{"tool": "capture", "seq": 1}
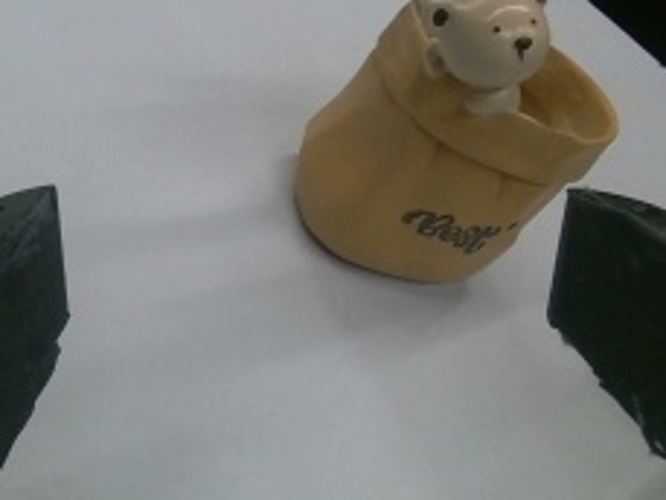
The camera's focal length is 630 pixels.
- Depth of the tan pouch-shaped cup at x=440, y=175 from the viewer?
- Roughly 194 millimetres.
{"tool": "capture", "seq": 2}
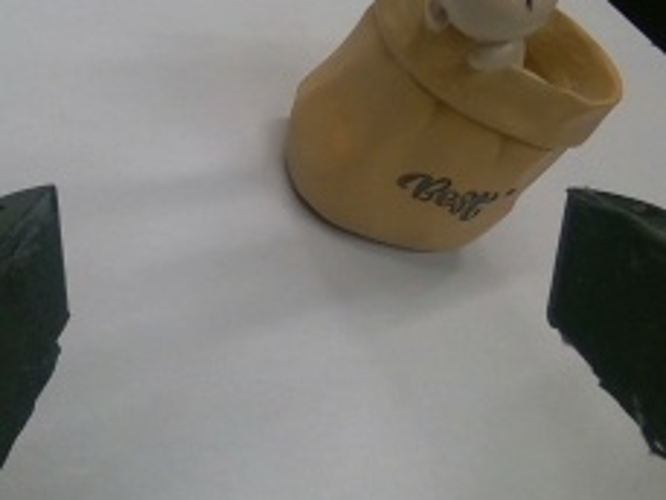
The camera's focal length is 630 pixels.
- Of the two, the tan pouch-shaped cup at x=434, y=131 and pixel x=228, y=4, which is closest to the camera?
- Going with the tan pouch-shaped cup at x=434, y=131.
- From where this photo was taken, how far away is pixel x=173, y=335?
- About 158 millimetres.
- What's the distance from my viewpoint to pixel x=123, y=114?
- Approximately 198 millimetres.
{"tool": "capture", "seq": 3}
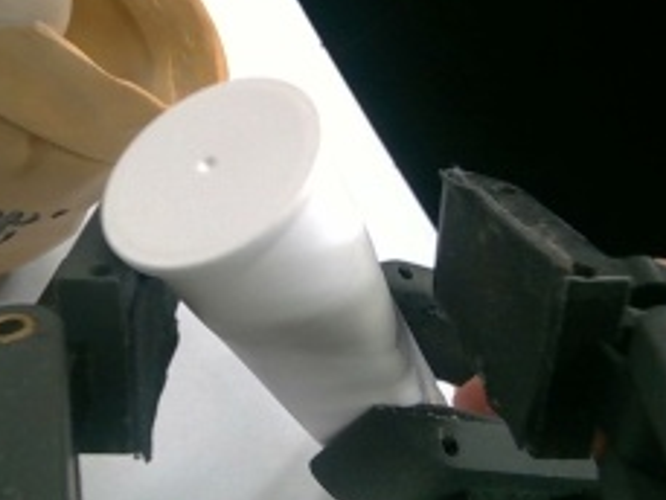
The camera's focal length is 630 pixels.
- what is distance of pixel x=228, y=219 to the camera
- 74 millimetres, roughly.
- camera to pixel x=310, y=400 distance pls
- That's 102 millimetres.
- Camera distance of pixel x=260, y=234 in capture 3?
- It's about 73 millimetres away.
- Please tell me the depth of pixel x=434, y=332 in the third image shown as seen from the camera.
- About 112 millimetres.
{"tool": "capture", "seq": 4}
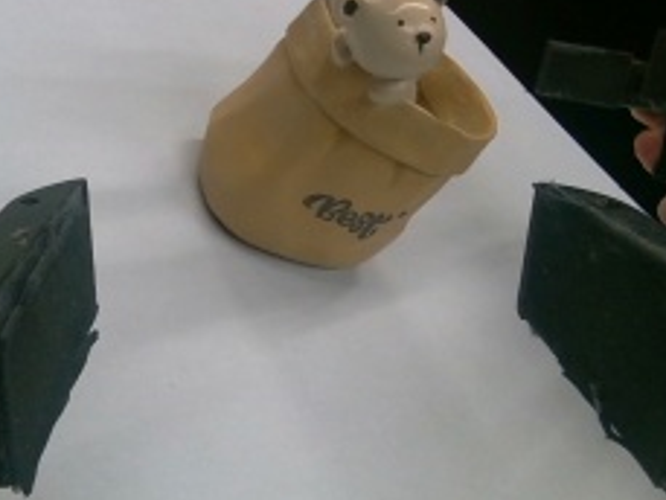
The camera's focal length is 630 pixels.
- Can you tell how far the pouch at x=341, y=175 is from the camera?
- That's 203 millimetres.
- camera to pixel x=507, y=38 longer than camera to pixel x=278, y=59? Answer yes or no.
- Yes.
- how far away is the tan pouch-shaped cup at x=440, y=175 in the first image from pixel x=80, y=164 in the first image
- That's roughly 114 millimetres.
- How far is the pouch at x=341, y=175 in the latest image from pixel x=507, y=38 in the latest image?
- Just about 1157 millimetres.
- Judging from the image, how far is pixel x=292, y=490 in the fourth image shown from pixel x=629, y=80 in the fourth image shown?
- Straight line: 230 millimetres.
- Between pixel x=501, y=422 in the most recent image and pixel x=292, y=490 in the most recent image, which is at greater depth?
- Pixel x=501, y=422 in the most recent image, it's more distant.
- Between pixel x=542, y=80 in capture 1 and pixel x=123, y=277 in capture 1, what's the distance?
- About 162 millimetres, straight-line.
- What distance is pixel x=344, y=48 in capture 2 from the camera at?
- The camera is 205 millimetres from pixel x=344, y=48 in capture 2.
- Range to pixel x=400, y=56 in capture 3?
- Its depth is about 1130 millimetres.
